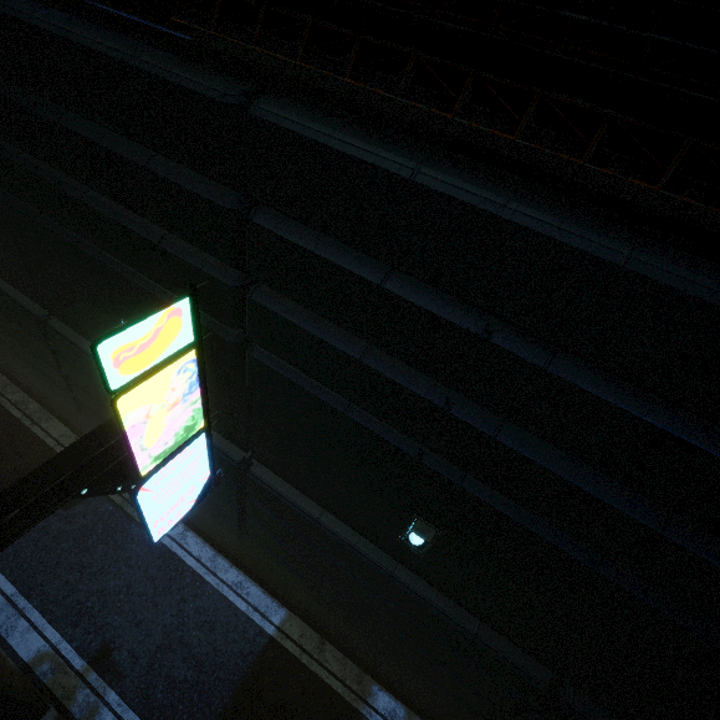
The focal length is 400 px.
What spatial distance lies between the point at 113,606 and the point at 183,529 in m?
2.34

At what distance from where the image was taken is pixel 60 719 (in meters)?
8.82

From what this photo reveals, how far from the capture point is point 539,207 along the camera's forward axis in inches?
107

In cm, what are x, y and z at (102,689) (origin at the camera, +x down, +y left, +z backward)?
(757, 593, -929)

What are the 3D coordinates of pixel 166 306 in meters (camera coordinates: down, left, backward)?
(-0.60, 2.16, -4.38)

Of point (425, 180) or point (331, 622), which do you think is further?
point (331, 622)

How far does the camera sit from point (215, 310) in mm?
5050

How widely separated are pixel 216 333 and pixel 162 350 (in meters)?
0.80

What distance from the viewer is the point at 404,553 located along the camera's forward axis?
6.36 m

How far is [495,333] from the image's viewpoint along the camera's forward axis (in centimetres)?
326

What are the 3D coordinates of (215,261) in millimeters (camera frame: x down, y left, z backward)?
(-1195, 1746, -4760)

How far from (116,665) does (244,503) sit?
5.30 metres

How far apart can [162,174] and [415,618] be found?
7.78m

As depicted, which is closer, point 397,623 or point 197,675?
point 397,623

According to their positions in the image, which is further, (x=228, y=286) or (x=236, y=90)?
(x=228, y=286)

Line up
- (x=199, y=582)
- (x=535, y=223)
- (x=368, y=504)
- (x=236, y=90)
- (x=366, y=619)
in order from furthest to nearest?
(x=199, y=582)
(x=366, y=619)
(x=368, y=504)
(x=236, y=90)
(x=535, y=223)

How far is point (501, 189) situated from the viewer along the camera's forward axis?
2.82 metres

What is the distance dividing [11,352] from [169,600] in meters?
8.53

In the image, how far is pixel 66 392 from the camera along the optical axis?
36.0 feet

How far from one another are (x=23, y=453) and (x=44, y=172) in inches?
432

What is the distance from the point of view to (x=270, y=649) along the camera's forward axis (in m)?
10.4

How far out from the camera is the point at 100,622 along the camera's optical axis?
398 inches

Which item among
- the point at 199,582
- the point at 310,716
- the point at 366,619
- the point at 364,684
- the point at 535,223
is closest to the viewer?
the point at 535,223
